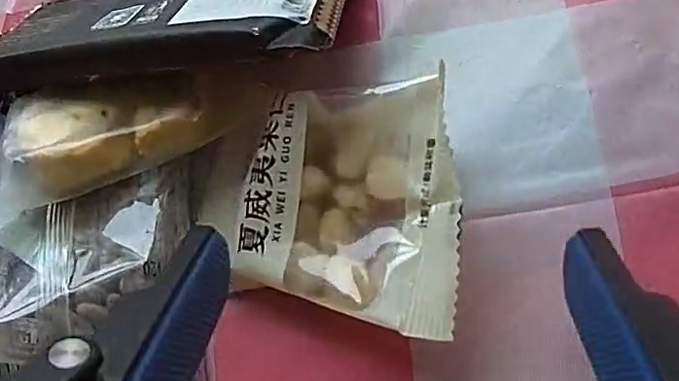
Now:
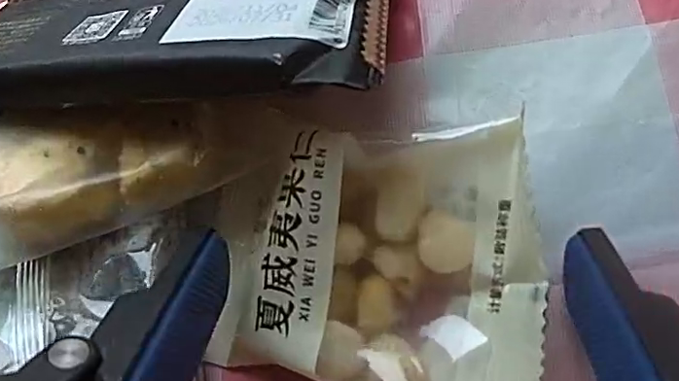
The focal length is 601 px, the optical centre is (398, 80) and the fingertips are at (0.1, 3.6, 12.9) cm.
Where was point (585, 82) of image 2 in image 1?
[512, 55]
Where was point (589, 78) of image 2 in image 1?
[517, 51]
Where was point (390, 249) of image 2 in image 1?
[346, 186]
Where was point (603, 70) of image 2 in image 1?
[529, 45]
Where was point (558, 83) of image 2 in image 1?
[490, 56]
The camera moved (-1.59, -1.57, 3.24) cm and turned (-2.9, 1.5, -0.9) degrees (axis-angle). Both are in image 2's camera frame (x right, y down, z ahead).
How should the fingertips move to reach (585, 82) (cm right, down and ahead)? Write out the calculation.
Match in image 1: (512, 55)
Lens distortion: small
With the camera's turn undone = (512, 55) rotated by (2.9, -1.5, 0.9) degrees = (497, 26)
Shift in x = 497 - 585 = -88 px
Pixels from centre = 497 - 398 = 99 px
Depth = (focal length * move right - pixels from centre * move ahead) / shift = (601 * (-1.59) - 99 * 3.24) / (-88) = (-955.59 - 320.76) / (-88) = -1276.35 / (-88) = 14.5 cm
Right of the camera ~ 4.7 cm
Down from the camera ~ 0.0 cm
From the fingertips = (right, down, depth) - fingertips = (4.7, 0.0, 14.5) - (0.1, 3.6, 12.9) = (4.6, -3.6, 1.6) cm
Between the fingers? no
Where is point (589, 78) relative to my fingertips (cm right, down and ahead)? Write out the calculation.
Match in image 1: (517, 51)
Lens distortion: small
With the camera's turn undone = (517, 51) rotated by (2.9, -1.5, 0.9) degrees = (502, 22)
Shift in x = 502 - 589 = -87 px
Pixels from centre = 502 - 398 = 104 px
Depth = (focal length * move right - pixels from centre * move ahead) / shift = (601 * (-1.59) - 104 * 3.24) / (-87) = (-955.59 - 336.96) / (-87) = -1292.55 / (-87) = 14.9 cm
Right of the camera ~ 4.9 cm
Down from the camera ~ -0.1 cm
From the fingertips = (right, down, depth) - fingertips = (4.9, -0.1, 14.9) - (0.1, 3.6, 12.9) = (4.8, -3.7, 2.0) cm
Between the fingers? no
